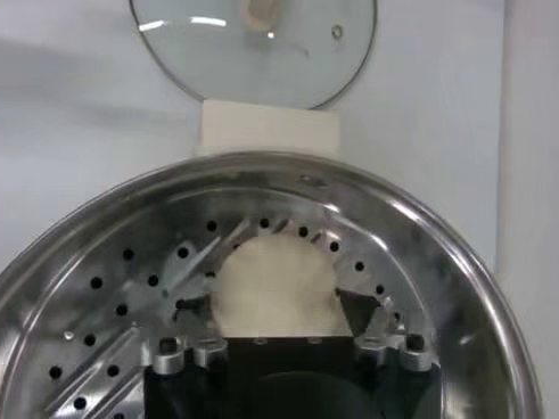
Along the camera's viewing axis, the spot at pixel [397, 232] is 25cm out.
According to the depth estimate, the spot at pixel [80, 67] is 37cm from the camera.
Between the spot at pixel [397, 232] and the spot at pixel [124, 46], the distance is 33cm.
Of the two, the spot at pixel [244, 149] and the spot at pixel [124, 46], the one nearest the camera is the spot at pixel [244, 149].
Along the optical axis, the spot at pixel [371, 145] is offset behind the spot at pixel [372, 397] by 28cm.
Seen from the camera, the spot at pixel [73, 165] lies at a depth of 36cm.
